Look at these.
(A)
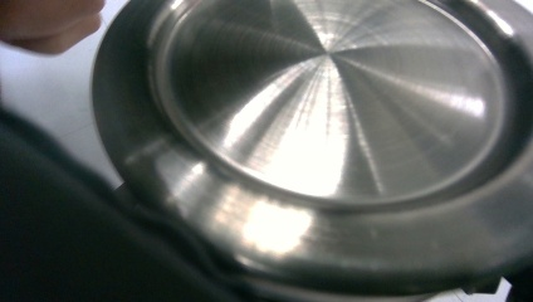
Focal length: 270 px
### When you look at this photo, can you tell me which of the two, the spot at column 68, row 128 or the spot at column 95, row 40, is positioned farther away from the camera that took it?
The spot at column 95, row 40 is deeper.

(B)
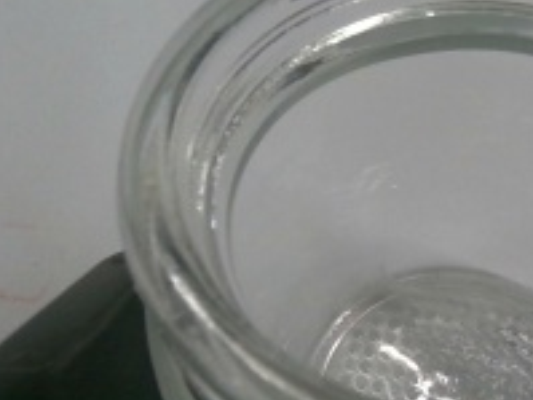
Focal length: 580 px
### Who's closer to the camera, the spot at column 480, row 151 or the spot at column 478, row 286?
It's the spot at column 478, row 286.

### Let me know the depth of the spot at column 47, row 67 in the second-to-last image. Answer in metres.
Close to 0.259m.

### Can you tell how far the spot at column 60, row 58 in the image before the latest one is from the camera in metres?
Roughly 0.266m from the viewpoint.

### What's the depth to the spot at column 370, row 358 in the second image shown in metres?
It's about 0.125m away.

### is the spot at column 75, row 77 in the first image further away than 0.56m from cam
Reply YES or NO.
NO

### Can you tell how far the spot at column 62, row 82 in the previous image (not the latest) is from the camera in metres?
Roughly 0.246m.

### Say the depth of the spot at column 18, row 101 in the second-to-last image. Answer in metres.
The camera is 0.236m from the spot at column 18, row 101 in the second-to-last image.

